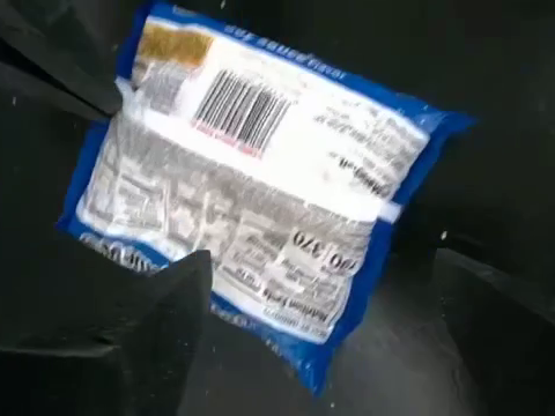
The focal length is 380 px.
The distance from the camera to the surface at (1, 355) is 39 mm.
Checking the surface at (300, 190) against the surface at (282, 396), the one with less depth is the surface at (300, 190).
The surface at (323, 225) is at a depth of 133 mm.
